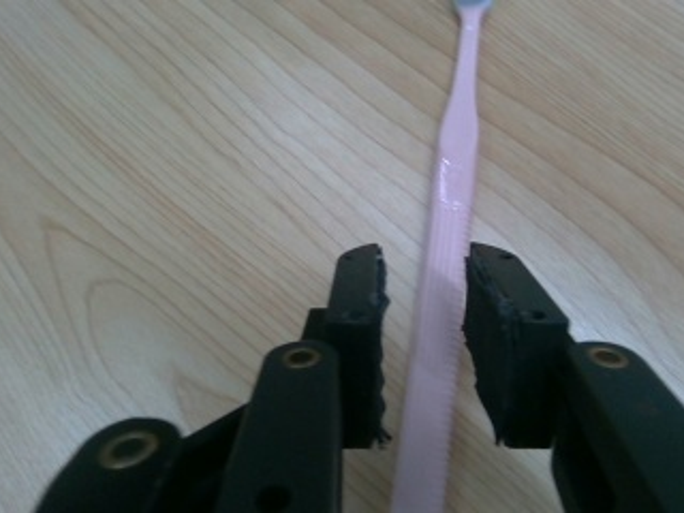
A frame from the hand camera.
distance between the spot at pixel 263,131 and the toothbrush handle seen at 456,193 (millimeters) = 67
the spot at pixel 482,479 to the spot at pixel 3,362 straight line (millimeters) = 143
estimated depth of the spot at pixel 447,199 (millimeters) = 139
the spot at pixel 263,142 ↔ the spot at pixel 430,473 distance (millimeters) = 112
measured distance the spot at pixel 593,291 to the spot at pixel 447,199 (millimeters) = 49
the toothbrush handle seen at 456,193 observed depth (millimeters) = 139
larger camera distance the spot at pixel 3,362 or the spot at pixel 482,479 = spot at pixel 3,362
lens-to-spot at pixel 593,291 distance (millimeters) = 123
